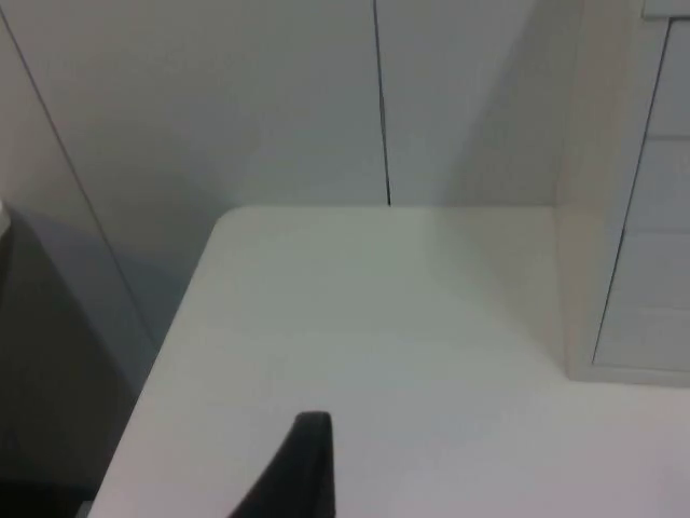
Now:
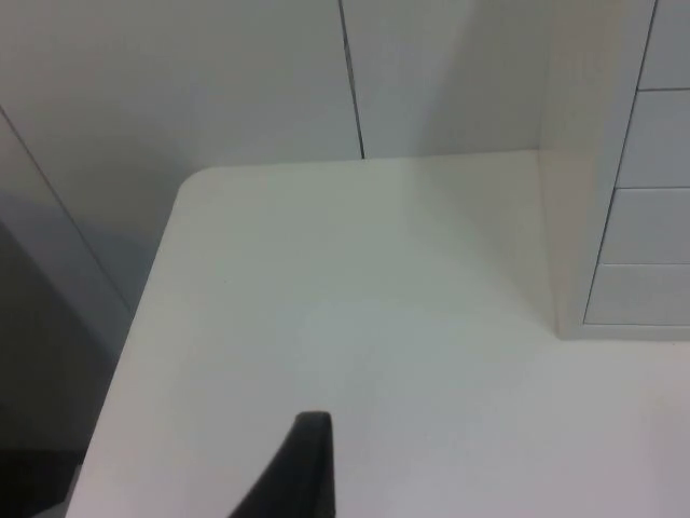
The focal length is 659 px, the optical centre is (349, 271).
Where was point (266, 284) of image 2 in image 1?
[292, 312]
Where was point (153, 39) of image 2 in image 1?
[206, 84]
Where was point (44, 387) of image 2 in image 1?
[60, 416]
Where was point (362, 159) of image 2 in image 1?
[388, 205]
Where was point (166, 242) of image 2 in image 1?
[200, 269]
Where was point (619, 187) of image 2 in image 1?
[627, 230]
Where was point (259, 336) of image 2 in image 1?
[282, 359]
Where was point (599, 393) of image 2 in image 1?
[606, 431]
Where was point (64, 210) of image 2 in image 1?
[104, 239]
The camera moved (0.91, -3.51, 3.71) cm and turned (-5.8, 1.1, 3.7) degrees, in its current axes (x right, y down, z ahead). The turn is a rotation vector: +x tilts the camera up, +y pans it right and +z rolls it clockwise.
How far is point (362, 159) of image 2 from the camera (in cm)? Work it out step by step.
Match in image 1: (388, 205)
Lens distortion: small
With the camera's turn undone = (388, 205) rotated by (5.8, -1.1, -3.7) degrees = (369, 135)
Shift in y = 135 - 159 = -24 px
Pixels from centre = 135 - 271 = -136 px
Depth = (focal length × move down - pixels from centre × move ahead) / shift = (659 × (-3.51) - (-136) × 3.71) / (-24) = (-2313.09 - (-504.56)) / (-24) = -1808.53 / (-24) = 75.4 cm
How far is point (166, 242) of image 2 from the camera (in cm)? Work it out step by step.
Match in image 1: (200, 269)
Lens distortion: small
With the camera's turn undone = (200, 269) rotated by (5.8, -1.1, -3.7) degrees = (184, 212)
Shift in y = 212 - 242 = -30 px
Pixels from centre = 212 - 271 = -59 px
Depth = (focal length × move down - pixels from centre × move ahead) / shift = (659 × (-3.51) - (-59) × 3.71) / (-30) = (-2313.09 - (-218.89)) / (-30) = -2094.2 / (-30) = 69.8 cm
